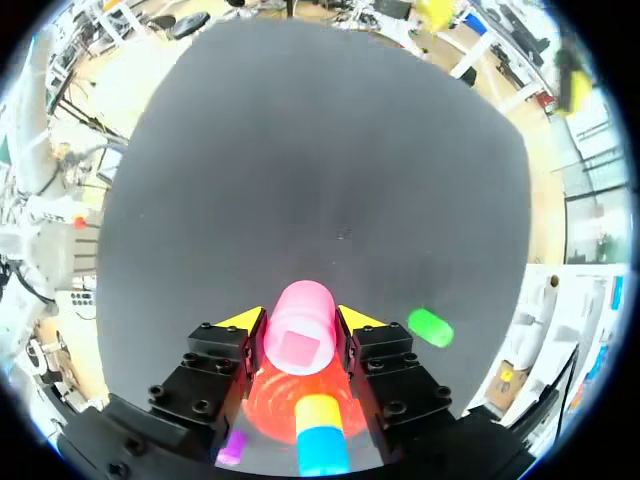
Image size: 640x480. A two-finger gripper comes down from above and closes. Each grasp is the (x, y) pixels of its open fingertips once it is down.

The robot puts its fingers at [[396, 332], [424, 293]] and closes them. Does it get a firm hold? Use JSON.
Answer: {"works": false, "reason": "misses"}

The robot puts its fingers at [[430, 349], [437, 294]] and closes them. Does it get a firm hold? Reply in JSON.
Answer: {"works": true}

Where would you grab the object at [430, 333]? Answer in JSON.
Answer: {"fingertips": [[415, 343], [440, 307]]}

